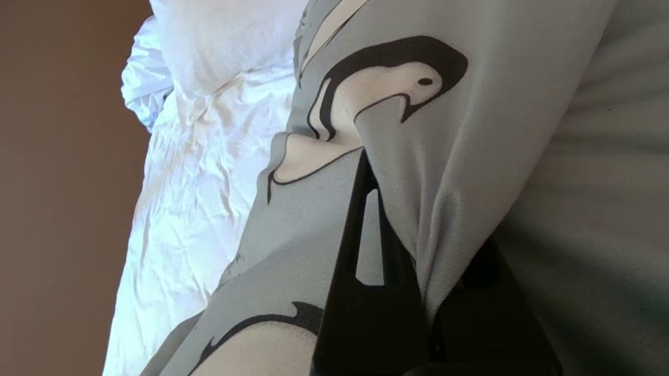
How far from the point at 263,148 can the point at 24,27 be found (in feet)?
6.163

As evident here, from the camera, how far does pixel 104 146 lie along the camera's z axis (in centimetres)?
227.7

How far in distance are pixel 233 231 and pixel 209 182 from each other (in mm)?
202

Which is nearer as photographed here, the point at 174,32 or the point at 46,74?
the point at 174,32

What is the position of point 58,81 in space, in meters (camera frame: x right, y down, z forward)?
(-1.291, -0.503, 2.217)

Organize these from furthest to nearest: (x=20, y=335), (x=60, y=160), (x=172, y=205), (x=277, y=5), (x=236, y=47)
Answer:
(x=60, y=160) → (x=20, y=335) → (x=172, y=205) → (x=236, y=47) → (x=277, y=5)

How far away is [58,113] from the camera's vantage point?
2.176 m

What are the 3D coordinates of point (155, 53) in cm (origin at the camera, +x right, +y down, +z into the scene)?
(-54.4, -41.1, 141.8)

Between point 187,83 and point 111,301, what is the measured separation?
129.1 cm

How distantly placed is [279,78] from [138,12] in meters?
2.072

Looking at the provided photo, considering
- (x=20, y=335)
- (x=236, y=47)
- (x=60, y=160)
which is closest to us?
(x=236, y=47)

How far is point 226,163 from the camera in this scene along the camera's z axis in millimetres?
1075

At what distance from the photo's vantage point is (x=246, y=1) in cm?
95.1

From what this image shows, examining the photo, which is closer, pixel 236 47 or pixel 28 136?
pixel 236 47

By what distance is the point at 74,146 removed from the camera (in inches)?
85.85

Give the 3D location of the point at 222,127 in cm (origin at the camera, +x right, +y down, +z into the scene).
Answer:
(-27.1, -14.8, 112.9)

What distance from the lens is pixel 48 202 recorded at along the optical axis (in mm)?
2031

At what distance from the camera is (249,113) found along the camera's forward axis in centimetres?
107.4

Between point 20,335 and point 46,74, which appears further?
point 46,74

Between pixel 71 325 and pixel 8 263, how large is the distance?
339 millimetres

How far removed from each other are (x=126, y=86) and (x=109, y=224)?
0.894m

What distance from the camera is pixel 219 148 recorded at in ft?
3.681

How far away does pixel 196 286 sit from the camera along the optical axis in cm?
97.8
